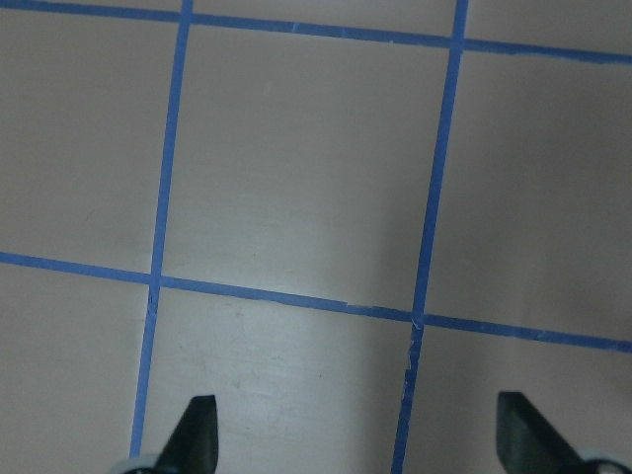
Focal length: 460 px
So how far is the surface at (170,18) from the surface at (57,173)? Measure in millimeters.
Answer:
177 mm
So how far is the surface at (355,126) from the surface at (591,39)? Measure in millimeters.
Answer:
208 mm
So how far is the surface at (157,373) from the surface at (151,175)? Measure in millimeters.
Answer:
184 mm
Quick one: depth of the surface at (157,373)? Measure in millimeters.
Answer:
425 mm
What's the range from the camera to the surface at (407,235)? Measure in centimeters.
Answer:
40.1 cm
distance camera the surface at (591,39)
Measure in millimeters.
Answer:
381 mm
